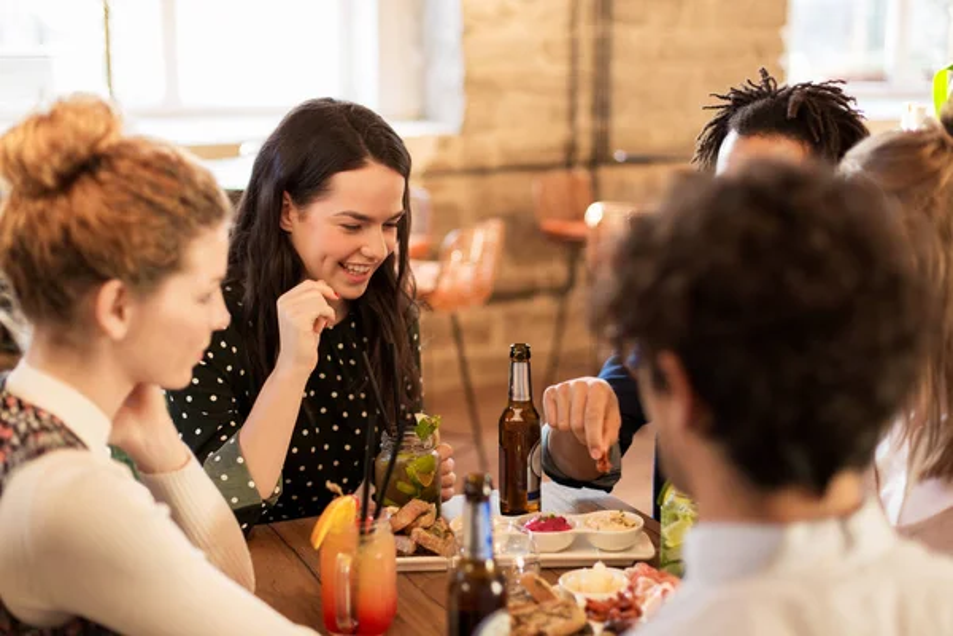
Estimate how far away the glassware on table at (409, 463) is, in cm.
171.8
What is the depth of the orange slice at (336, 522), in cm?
148.1
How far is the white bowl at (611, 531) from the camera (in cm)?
164.9
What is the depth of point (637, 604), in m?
1.402
